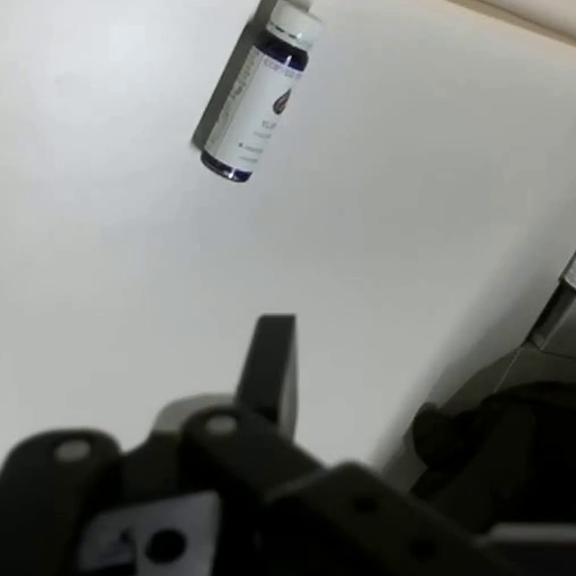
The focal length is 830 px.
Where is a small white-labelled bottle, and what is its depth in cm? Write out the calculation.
Pixel: (275, 63)
Opposite edges: (220, 175), (301, 9)
Apparent span = sqrt((301 - 220)^2 + (175 - 9)^2) = 185 px
Actual span ≈ 7.9 cm
Depth = focal length * actual span / apparent span = 830 * 7.9 / 185 = 35.4 cm
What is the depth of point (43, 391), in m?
0.403
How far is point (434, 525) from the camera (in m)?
0.089
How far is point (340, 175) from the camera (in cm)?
41.2
